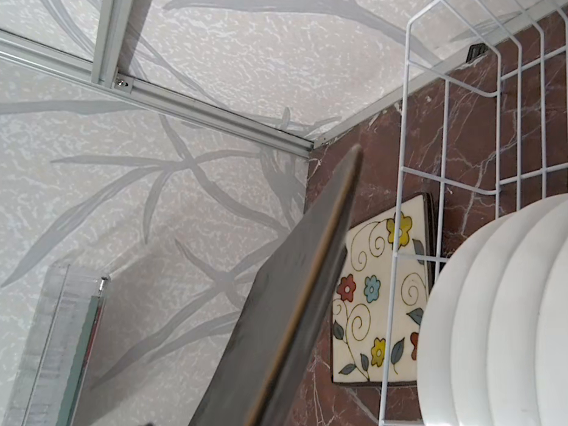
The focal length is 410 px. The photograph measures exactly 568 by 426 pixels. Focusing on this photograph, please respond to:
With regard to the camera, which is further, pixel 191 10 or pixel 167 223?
pixel 167 223

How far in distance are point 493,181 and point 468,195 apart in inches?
1.41

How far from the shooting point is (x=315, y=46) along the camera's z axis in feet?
1.981

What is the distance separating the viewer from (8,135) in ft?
2.357

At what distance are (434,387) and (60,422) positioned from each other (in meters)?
0.544

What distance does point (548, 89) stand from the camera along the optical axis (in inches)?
15.00

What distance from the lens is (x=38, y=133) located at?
2.409 ft

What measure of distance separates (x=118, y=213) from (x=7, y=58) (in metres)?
0.273

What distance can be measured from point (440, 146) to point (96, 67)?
533 mm

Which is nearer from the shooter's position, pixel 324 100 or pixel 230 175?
pixel 324 100

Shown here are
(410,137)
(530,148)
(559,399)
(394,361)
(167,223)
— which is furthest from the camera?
(167,223)

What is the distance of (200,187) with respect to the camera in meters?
0.830

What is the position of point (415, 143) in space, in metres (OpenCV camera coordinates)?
(0.188, -0.092, 0.559)

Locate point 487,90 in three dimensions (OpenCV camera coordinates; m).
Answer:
(0.244, -0.138, 0.456)

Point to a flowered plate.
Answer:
(380, 299)

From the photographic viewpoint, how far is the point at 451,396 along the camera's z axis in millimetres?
214

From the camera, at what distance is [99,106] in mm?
776

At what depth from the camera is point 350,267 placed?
612 mm
